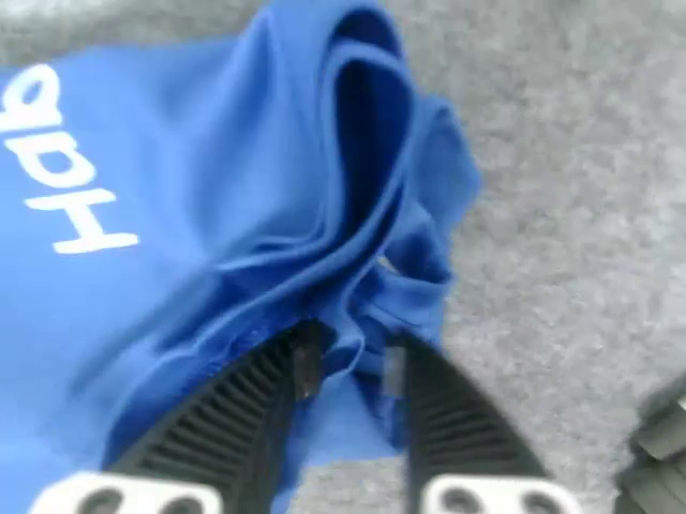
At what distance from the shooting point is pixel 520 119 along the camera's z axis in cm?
12.7

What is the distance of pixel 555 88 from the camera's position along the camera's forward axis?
124 millimetres

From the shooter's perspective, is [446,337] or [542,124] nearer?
[542,124]

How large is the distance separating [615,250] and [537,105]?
0.048 meters

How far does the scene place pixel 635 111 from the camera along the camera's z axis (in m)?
0.125

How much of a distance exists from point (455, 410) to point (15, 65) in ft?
0.465

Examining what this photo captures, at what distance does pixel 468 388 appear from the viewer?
0.103m

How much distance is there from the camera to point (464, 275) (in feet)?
0.475

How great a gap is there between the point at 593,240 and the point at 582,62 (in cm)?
4.9

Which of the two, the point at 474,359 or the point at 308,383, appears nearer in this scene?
the point at 308,383

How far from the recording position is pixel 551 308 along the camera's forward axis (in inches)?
5.80

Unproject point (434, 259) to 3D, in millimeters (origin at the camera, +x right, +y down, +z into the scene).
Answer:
(22, 1, 127)

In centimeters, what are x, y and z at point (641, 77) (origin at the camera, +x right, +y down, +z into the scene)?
(7.3, -4.5, 12.2)

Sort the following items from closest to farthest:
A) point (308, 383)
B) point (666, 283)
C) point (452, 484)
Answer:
point (452, 484) → point (308, 383) → point (666, 283)

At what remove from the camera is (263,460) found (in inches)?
3.57

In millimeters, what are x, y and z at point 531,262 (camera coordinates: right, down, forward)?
(52, 2, 142)

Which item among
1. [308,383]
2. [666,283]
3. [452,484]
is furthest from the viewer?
[666,283]

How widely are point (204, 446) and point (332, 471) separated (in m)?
0.104

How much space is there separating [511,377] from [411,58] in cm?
10.3

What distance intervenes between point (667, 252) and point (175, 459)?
0.138 metres

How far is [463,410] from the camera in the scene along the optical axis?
0.315 ft

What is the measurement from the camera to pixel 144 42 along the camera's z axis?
12.5 cm

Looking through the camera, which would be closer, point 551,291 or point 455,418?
point 455,418
